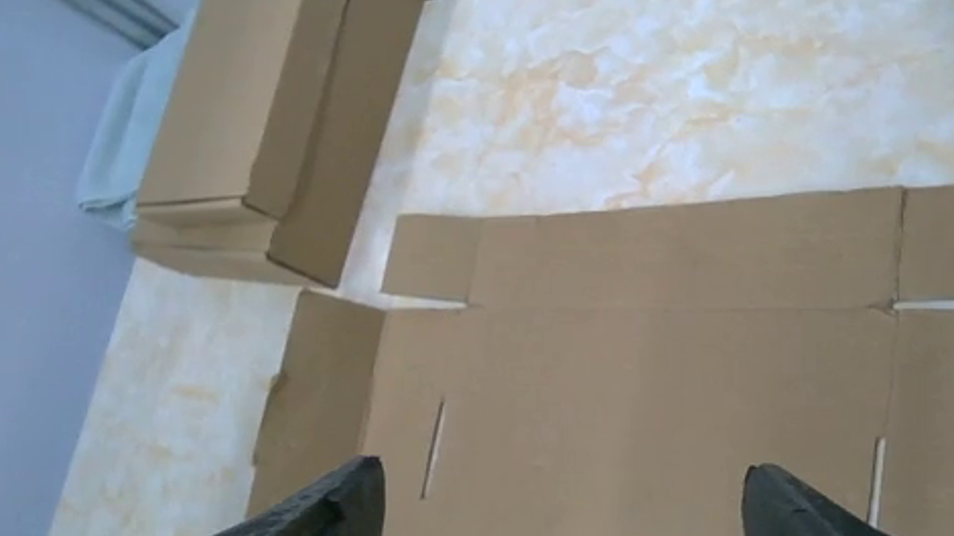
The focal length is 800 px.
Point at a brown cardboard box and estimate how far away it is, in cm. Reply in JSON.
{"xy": [264, 151], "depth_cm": 50.5}
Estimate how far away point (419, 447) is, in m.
0.489
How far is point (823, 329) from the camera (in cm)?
37.4
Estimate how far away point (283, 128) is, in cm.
51.4
